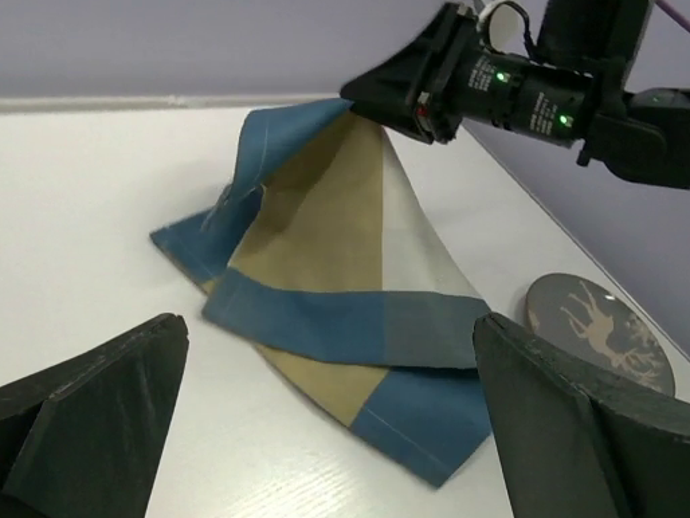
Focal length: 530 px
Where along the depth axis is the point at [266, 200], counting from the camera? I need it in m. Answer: about 0.592 m
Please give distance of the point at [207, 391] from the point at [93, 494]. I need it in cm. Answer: about 35.6 cm
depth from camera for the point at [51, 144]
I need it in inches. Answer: about 22.2 in
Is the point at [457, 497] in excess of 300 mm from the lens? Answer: yes
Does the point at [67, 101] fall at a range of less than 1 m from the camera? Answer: yes
